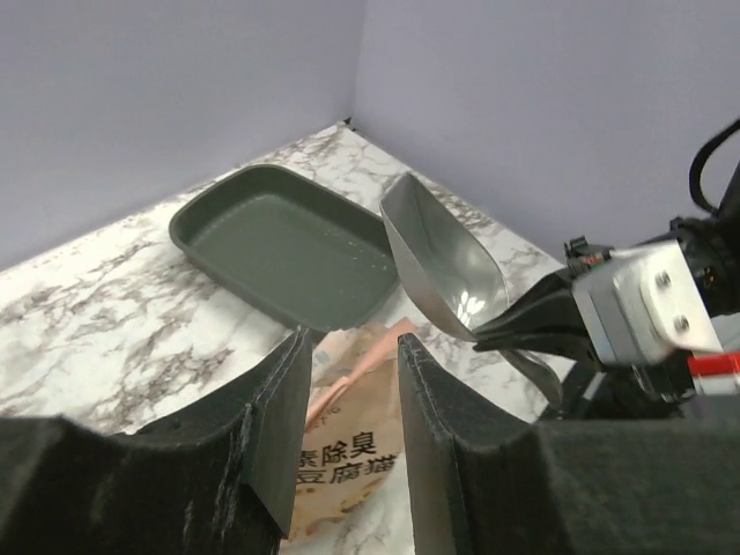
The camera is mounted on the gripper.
<question>left/right distance from the fingertips to the scoop near 451,276</question>
<answer>I'd say 0.070 meters to the right.</answer>
